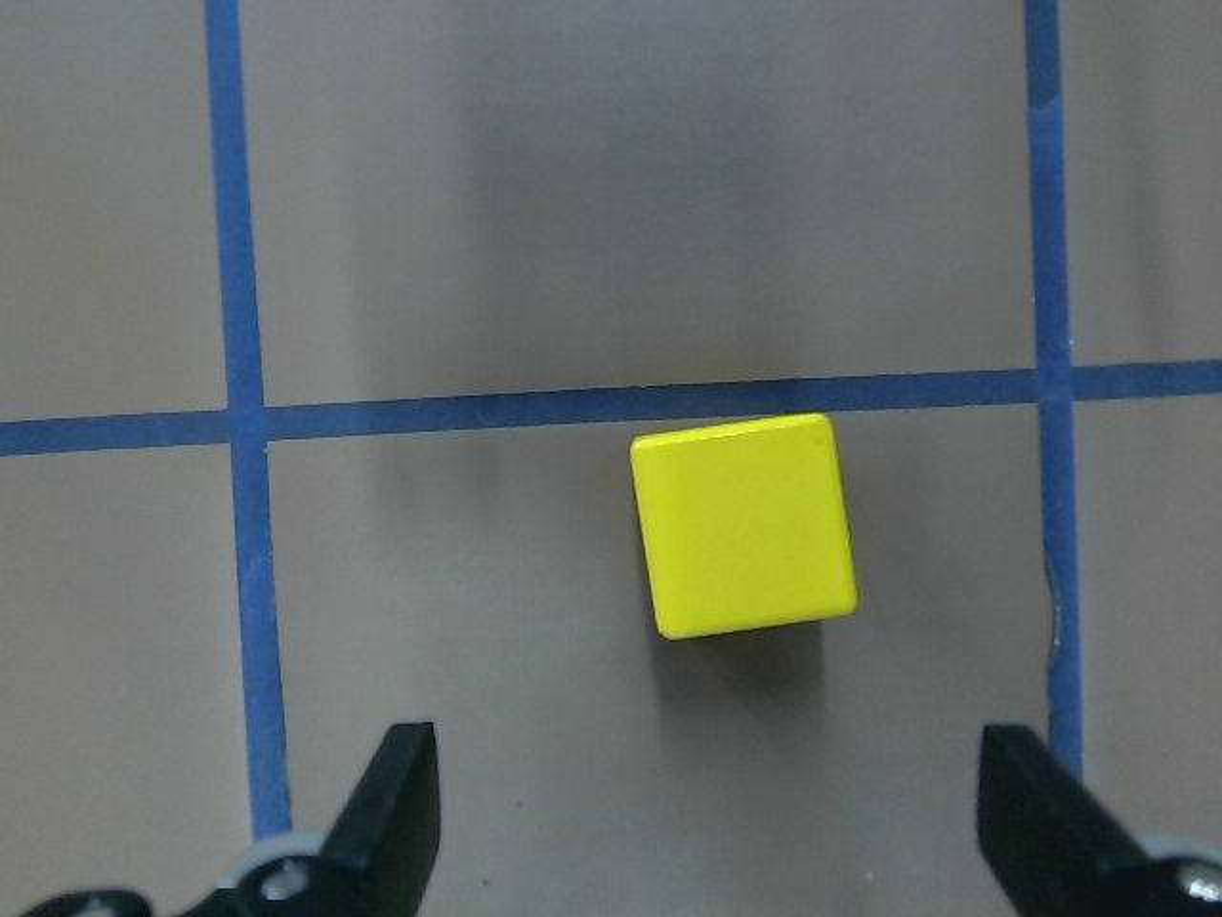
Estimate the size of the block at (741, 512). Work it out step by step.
Actual span ≈ 5.1 cm
Edge pixels: (729, 425), (758, 628)
Span in pixels = √((758 − 729)² + (628 − 425)²) = 205 px
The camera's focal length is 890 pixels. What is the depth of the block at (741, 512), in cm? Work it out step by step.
Distance = focal length × actual span ÷ span in pixels = 890 × 5.1 ÷ 205 = 22.1 cm
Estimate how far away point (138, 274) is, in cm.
26.9
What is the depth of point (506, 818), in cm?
27.8
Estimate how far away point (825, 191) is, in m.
0.264
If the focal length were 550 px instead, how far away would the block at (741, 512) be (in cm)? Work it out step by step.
Distance = focal length × actual span ÷ span in pixels = 550 × 5.1 ÷ 205 = 13.7 cm
